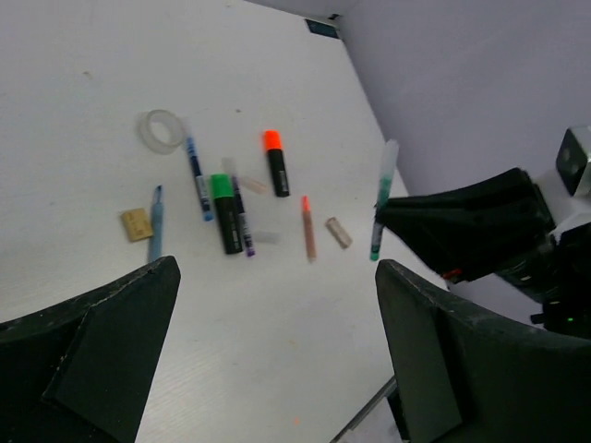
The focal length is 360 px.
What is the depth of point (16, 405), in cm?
6.5
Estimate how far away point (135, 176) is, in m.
0.41
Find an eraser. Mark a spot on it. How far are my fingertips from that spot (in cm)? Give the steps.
Where the fingertips would meet: at (275, 265), depth ≈ 14.9 cm
Eraser: at (339, 232), depth ≈ 59.9 cm
Ahead = object depth - fingertip depth = 59.9 - 14.9 = 45.0 cm
Right of the fingertips ≈ 8.9 cm
Down from the fingertips ≈ -0.5 cm
Total distance = √(ahead² + right² + down²) = √(45.0² + 8.9² + (-0.5)²) = 45.9 cm
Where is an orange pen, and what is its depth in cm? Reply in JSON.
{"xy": [307, 226], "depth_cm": 56.6}
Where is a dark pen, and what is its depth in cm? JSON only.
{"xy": [242, 217], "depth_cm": 48.5}
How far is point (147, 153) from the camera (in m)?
0.43
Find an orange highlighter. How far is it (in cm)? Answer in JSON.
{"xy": [275, 161], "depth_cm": 55.0}
